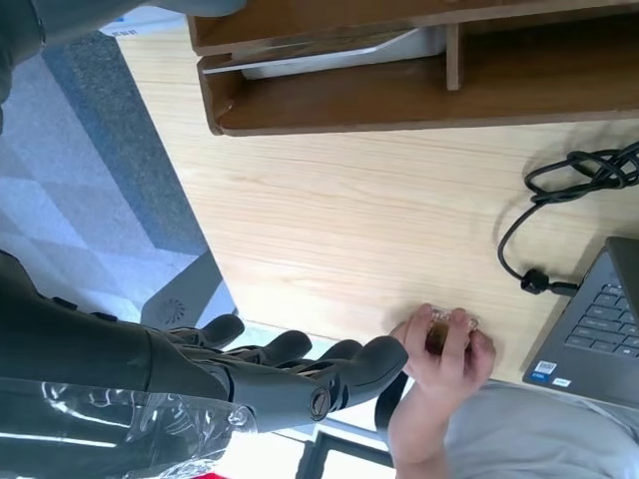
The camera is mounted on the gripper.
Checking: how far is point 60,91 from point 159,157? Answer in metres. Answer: Best guess: 0.425 metres.
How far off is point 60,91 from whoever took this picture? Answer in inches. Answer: Somewhere near 60.2 inches.
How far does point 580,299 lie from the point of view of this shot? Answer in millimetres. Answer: Somewhere near 389 millimetres.
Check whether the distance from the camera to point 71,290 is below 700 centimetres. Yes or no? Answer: yes
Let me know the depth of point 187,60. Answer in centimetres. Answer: It's about 33.3 centimetres away.
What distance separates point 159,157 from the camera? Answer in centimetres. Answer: Roughly 164.8 centimetres.
